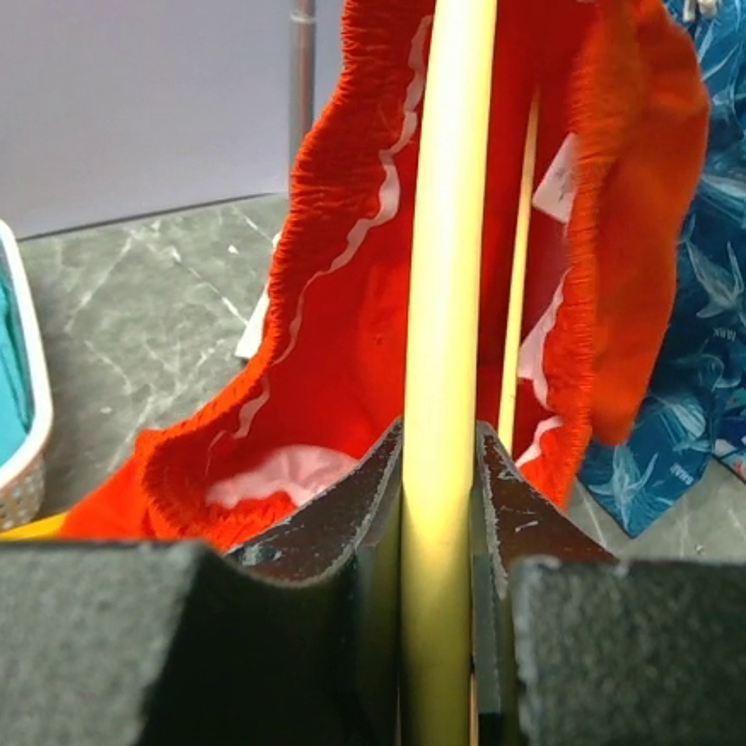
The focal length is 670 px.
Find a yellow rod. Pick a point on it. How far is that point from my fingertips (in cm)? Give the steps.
Where the fingertips would meet: at (447, 433), depth ≈ 14.9 cm
Yellow rod: at (444, 303), depth ≈ 10.7 cm
Ahead = object depth - fingertip depth = 10.7 - 14.9 = -4.2 cm
Right of the fingertips ≈ 0.1 cm
Down from the fingertips ≈ -2.6 cm
Total distance = √(ahead² + right² + down²) = √((-4.2)² + 0.1² + (-2.6)²) = 4.9 cm
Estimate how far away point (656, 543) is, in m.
0.54
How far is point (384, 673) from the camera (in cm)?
9.0
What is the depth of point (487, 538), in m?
0.08
